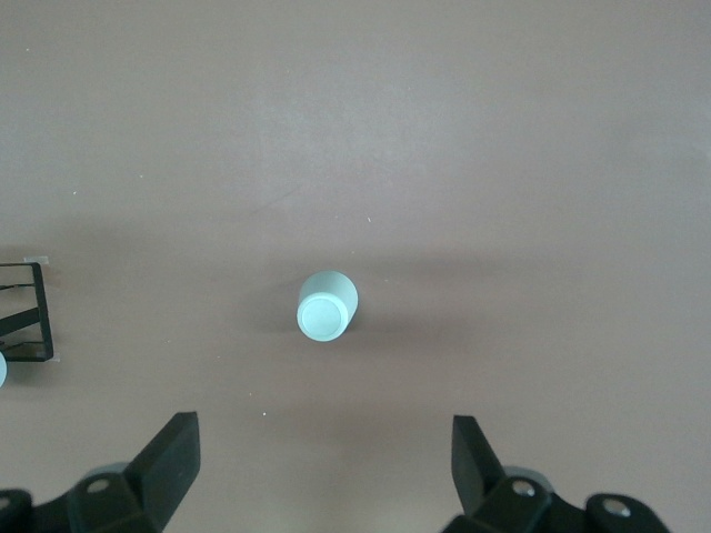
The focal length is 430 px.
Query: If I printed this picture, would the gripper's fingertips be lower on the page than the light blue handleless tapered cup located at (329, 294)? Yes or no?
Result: Yes
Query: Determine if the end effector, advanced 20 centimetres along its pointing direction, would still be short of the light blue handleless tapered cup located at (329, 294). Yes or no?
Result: Yes
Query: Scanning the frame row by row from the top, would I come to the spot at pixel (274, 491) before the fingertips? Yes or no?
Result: No
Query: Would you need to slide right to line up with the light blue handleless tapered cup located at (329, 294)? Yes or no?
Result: No
